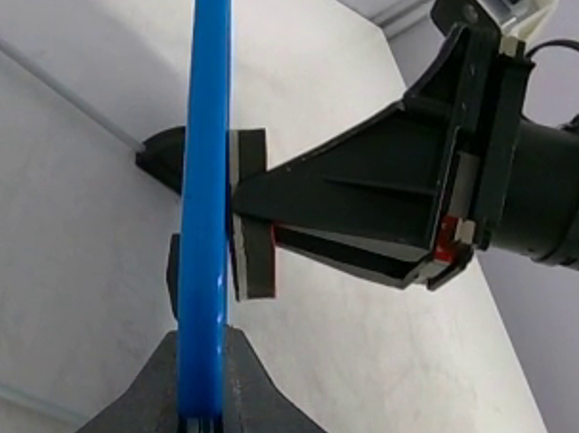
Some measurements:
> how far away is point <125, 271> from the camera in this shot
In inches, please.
12.7 inches
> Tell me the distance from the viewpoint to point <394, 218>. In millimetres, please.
308 millimetres
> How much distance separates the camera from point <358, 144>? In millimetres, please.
318 millimetres
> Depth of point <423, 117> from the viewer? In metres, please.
0.317 metres
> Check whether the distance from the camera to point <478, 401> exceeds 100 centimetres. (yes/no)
no
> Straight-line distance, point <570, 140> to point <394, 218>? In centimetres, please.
8.3 centimetres
